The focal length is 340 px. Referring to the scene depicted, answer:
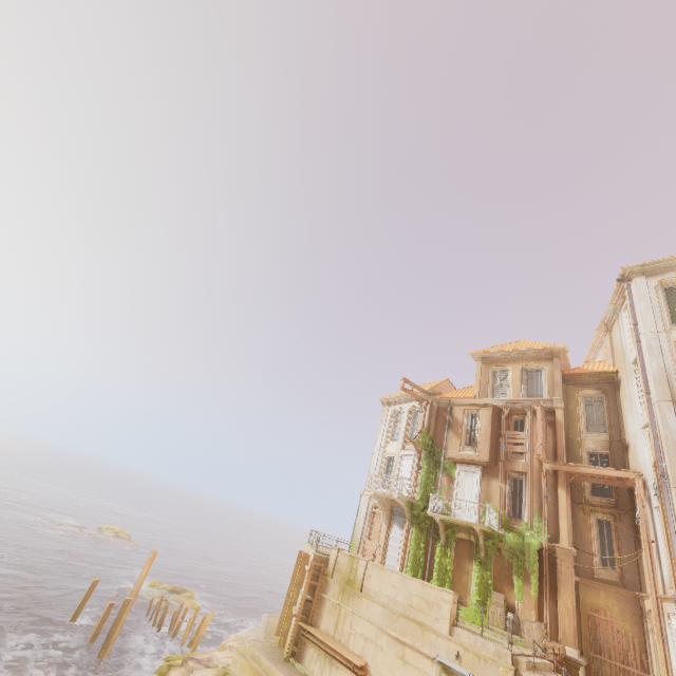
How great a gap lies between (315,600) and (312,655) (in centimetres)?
230

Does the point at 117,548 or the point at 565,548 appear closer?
the point at 565,548

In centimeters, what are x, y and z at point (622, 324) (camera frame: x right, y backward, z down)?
(1807, -2145, -84)

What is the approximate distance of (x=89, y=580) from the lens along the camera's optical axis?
32.3m

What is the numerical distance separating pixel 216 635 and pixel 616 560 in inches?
1225

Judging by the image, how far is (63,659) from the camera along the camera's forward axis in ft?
63.4

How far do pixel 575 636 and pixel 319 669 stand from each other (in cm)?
1241

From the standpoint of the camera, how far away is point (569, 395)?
23312 mm

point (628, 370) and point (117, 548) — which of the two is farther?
point (117, 548)

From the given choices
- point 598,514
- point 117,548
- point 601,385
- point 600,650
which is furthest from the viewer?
point 117,548

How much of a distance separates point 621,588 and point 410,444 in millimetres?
13696

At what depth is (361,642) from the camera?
16.5 metres

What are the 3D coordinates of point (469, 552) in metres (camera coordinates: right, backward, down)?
(7.85, -20.19, 12.84)

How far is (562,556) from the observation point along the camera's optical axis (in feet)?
57.6

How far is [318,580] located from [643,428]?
19.8 meters

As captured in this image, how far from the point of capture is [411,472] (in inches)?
983

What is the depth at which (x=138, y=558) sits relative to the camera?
45938mm

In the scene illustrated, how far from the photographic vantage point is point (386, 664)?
15.3 meters

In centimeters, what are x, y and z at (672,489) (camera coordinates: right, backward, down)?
(1396, -1412, 633)

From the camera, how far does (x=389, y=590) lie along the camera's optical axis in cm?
1703

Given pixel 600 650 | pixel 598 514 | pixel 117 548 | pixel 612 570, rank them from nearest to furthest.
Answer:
pixel 600 650 → pixel 612 570 → pixel 598 514 → pixel 117 548

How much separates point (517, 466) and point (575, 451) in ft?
12.6

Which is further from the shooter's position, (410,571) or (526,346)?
(526,346)
